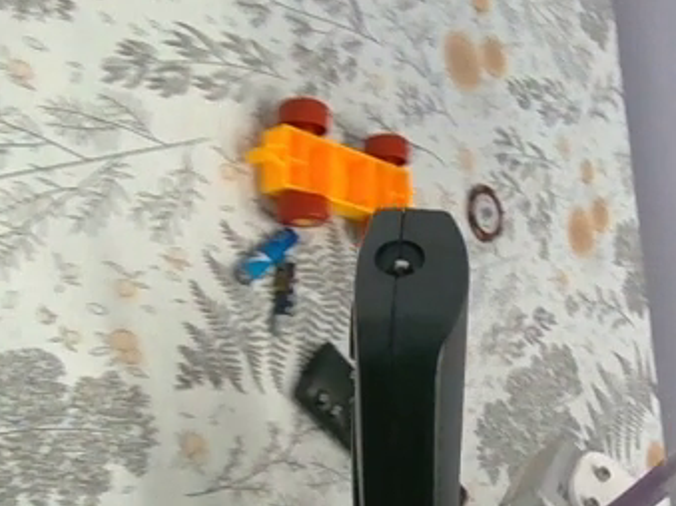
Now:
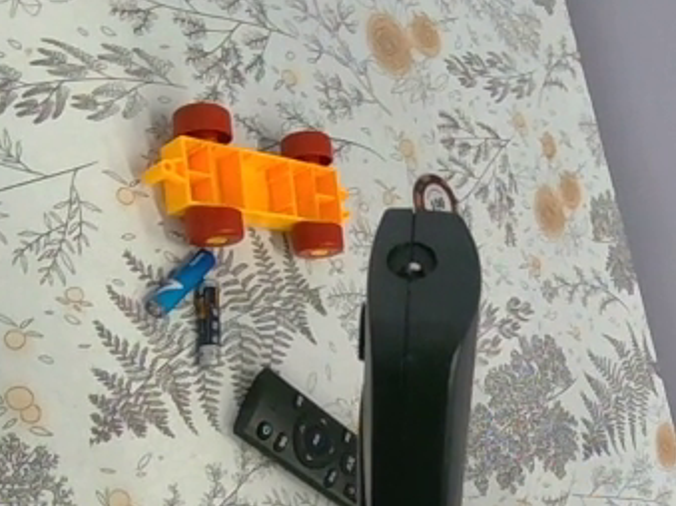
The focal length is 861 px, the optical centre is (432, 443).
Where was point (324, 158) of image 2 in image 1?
[399, 159]
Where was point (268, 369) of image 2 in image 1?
[328, 343]
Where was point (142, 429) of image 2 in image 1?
[219, 382]
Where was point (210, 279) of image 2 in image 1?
[290, 256]
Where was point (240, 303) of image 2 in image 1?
[311, 281]
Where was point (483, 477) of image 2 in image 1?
[496, 467]
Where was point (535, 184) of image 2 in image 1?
[570, 205]
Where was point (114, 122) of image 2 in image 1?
[226, 104]
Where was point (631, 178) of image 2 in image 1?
[654, 211]
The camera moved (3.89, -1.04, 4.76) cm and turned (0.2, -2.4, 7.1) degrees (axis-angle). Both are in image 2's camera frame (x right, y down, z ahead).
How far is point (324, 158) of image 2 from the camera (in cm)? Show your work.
Match in image 1: (399, 159)
Lens distortion: small
Without the rotation = (399, 159) rotated by (-0.2, 2.4, -7.1) degrees = (400, 167)
Parallax in x = 400 - 324 = 76 px
Pixels from centre = 400 - 432 = -32 px
Depth = (focal length * move right - pixels from centre * move ahead) / parallax = (861 * 3.89 - (-32) * 4.76) / 76 = (3349.29 - (-152.32)) / 76 = 3501.61 / 76 = 46.1 cm
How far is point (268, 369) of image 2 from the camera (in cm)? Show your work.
Match in image 1: (328, 343)
Lens distortion: small
Without the rotation = (328, 343) rotated by (-0.2, 2.4, -7.1) degrees = (353, 358)
Parallax in x = 353 - 268 = 85 px
Pixels from centre = 353 - 432 = -79 px
Depth = (focal length * move right - pixels from centre * move ahead) / parallax = (861 * 3.89 - (-79) * 4.76) / 85 = (3349.29 - (-376.04)) / 85 = 3725.33 / 85 = 43.8 cm
